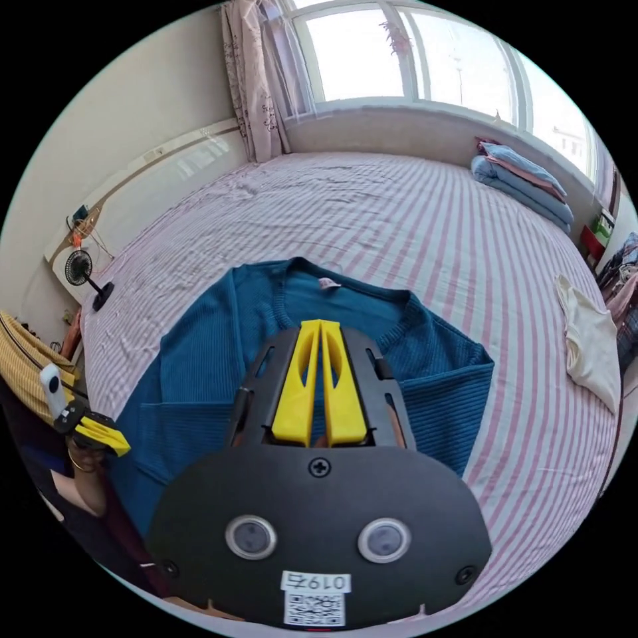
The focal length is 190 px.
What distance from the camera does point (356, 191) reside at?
74.4cm

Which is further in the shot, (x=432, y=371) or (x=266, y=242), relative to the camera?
(x=266, y=242)

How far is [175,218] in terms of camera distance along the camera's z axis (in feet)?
3.85

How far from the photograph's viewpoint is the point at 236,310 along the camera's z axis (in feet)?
1.39

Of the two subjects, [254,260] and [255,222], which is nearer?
[254,260]

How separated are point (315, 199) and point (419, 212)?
1.537 ft

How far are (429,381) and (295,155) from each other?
249.9cm

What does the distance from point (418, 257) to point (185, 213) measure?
175.2 cm

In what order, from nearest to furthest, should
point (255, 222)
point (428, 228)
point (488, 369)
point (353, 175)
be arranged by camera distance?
point (488, 369) → point (428, 228) → point (255, 222) → point (353, 175)

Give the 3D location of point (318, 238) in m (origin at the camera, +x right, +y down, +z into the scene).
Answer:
(-0.013, -0.274, 0.560)

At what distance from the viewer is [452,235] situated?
0.49 meters

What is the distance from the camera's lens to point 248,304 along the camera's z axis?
445mm

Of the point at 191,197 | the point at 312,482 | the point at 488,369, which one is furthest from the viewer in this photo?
the point at 191,197

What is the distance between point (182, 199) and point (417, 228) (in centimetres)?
229.9

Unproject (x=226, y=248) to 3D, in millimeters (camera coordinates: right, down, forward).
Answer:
(-394, -311, 670)

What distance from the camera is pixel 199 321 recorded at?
0.43 metres

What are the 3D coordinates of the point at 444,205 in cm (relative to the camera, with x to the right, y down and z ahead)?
(52.5, -51.3, 60.8)

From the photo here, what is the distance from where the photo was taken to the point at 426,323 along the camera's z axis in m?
0.33

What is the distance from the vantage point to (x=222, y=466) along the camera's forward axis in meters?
0.04

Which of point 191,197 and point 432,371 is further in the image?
point 191,197

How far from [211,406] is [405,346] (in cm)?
37.8

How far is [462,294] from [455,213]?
0.47 metres

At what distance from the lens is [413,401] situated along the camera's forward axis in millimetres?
262
